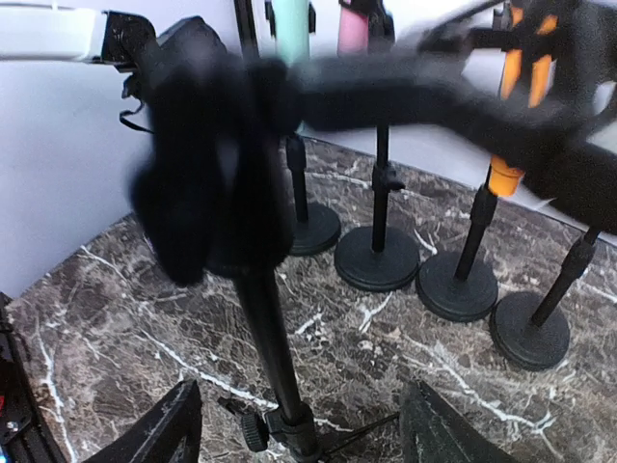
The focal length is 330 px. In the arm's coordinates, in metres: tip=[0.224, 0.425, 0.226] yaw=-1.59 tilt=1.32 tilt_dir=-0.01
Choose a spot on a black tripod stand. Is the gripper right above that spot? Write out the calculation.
Black tripod stand: pixel (265, 317)
Going straight down, the gripper lands: below the image
Error right in the image ≈ -0.008 m
Error up in the image ≈ 0.015 m
Image right, in the arm's axes = (cos(yaw), sin(yaw)) = (cos(-1.59), sin(-1.59)) = (-0.019, -1.000)
Image up, in the arm's axes = (-sin(yaw), cos(yaw)) = (1.000, -0.019)
Move = error right × image right + error up × image up = -0.008 × (-0.019, -1.000) + 0.015 × (1.000, -0.019) = (0.015, 0.008) m
Target = tip + move = (0.224, 0.425) + (0.015, 0.008) = (0.239, 0.433) m
Length of the move = √(0.015² + 0.008²) = 0.017 m
Lined up (within 0.02 m)? 0.017 < 0.02, so yes
